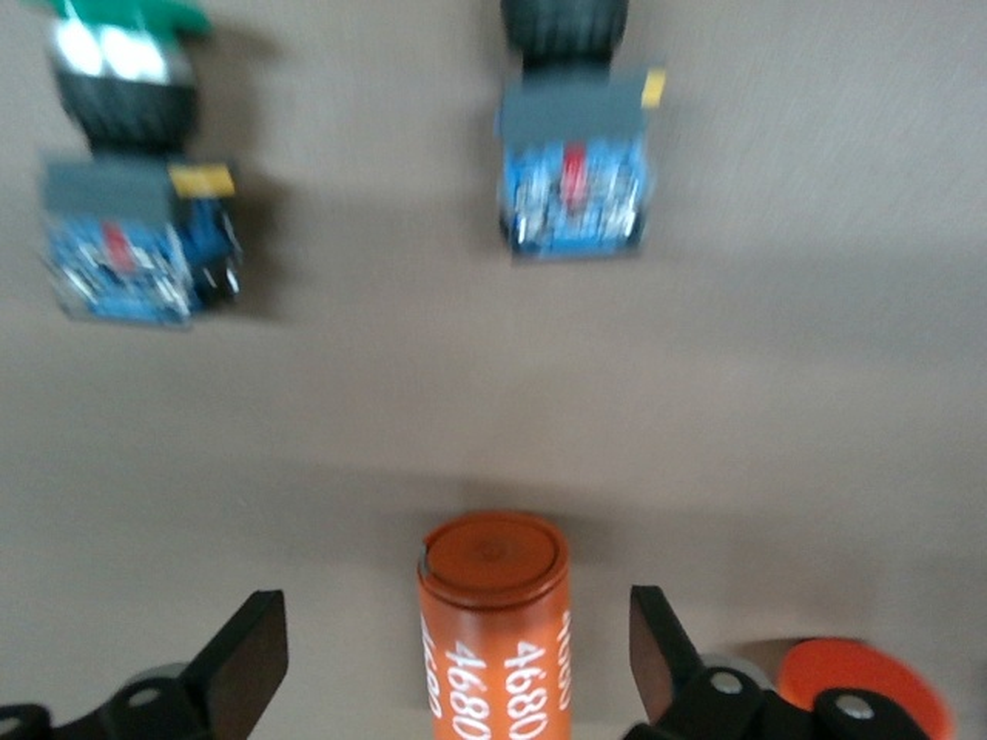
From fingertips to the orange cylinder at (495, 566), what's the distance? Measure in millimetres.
14
